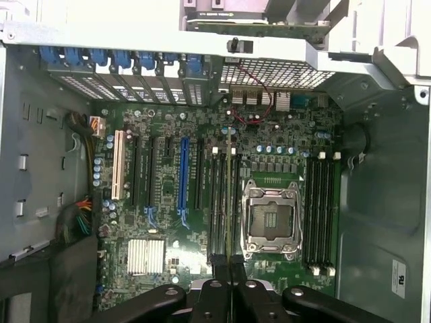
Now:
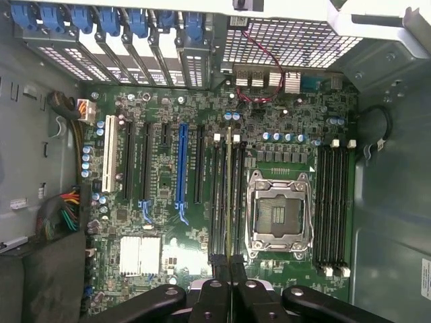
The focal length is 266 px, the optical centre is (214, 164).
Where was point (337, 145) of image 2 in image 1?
[323, 157]
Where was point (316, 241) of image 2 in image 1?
[304, 243]
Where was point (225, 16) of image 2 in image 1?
[221, 57]
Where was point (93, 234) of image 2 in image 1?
[104, 237]
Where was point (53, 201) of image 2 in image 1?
[70, 208]
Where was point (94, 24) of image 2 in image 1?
[109, 58]
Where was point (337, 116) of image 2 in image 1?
[324, 130]
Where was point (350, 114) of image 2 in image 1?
[336, 128]
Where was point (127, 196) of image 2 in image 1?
[134, 203]
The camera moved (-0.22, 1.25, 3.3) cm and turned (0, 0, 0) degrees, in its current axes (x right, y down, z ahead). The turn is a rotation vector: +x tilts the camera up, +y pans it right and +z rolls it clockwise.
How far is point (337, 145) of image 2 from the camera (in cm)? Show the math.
Same point in image 1: (323, 157)
Lens distortion: small
With the camera's turn undone = (323, 157) rotated by (0, 0, 0) degrees = (323, 157)
Shift in x = 323 - 337 = -14 px
Pixels from centre = 323 - 214 = 109 px
Depth = (focal length * move right - pixels from centre * move ahead) / shift = (266 * (-0.22) - 109 * 3.3) / (-14) = (-58.52 - 359.7) / (-14) = -418.22 / (-14) = 29.9 cm
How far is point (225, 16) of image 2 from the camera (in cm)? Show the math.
Same point in image 1: (221, 57)
Lens distortion: small
With the camera's turn undone = (221, 57) rotated by (0, 0, 0) degrees = (221, 57)
Shift in y = 57 - 16 = 41 px
Pixels from centre = 57 - 164 = -107 px
Depth = (focal length * move down - pixels from centre * move ahead) / shift = (266 * 1.25 - (-107) * 3.3) / 41 = (332.5 - (-353.1)) / 41 = 685.6 / 41 = 16.7 cm
